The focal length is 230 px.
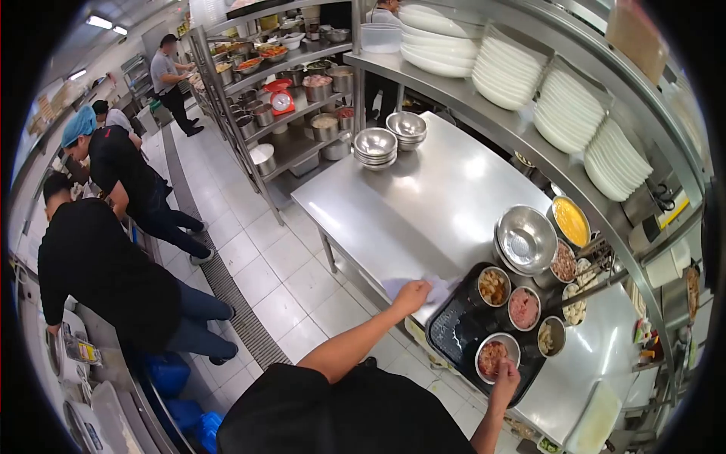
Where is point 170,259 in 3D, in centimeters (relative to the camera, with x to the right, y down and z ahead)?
(-175.5, 22.8, 155.5)

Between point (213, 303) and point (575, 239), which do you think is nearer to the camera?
point (575, 239)

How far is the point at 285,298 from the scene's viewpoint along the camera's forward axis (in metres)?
1.530

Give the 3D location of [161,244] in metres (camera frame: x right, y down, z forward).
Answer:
(-2.069, 0.098, 1.696)

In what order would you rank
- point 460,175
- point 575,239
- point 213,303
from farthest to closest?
point 213,303
point 460,175
point 575,239

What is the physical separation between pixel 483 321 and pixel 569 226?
21.06 inches

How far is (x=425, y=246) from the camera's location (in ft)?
2.692

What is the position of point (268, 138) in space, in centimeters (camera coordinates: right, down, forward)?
(-73.2, -74.0, 157.2)

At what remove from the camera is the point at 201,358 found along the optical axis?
118.5cm

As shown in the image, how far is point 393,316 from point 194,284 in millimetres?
1735

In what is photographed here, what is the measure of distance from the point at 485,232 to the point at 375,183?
0.525 m

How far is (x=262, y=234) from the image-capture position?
172.1 cm

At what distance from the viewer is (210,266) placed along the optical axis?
163.6 cm

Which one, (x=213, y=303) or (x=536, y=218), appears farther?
(x=213, y=303)

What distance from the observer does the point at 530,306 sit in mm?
555

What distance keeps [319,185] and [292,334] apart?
41.92 inches

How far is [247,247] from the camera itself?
1.686m

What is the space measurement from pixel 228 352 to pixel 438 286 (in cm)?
146.4

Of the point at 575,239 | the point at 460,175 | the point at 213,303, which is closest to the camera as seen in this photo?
the point at 575,239

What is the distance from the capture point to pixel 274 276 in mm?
1578

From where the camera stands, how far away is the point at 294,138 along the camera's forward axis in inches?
61.30

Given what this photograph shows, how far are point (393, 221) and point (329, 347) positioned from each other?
1.848 feet
